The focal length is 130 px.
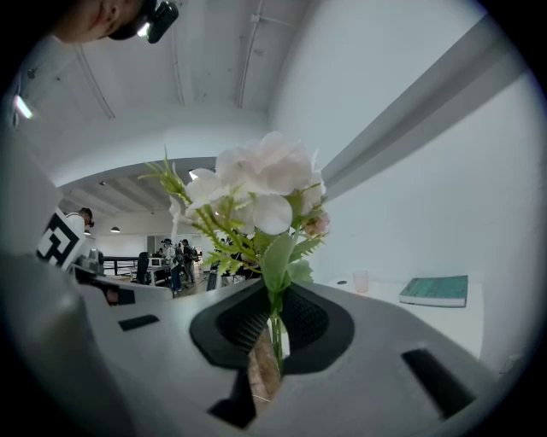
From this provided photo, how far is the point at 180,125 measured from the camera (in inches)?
52.79

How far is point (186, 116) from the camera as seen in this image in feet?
4.58

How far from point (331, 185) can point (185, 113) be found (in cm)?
222.3

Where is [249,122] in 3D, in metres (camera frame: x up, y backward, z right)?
(1.359, -1.636, -0.365)

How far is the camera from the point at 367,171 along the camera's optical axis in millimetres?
610

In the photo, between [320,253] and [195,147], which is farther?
[195,147]

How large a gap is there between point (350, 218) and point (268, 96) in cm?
203.3

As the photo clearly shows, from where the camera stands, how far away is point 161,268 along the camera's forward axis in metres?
2.78

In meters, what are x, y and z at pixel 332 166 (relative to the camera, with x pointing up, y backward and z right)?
(0.307, -0.738, 0.368)

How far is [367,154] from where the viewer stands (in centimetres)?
59.2

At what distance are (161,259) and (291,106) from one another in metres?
4.29

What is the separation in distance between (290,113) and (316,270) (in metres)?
1.56

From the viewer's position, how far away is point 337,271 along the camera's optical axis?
0.89 metres

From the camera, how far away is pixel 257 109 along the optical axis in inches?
67.91

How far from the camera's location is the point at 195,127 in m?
1.39

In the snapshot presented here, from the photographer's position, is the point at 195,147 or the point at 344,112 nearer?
the point at 344,112

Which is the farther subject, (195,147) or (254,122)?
(254,122)

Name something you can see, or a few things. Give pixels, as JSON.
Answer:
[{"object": "thin green stems", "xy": [273, 327]}, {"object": "blooms", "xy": [256, 183]}]
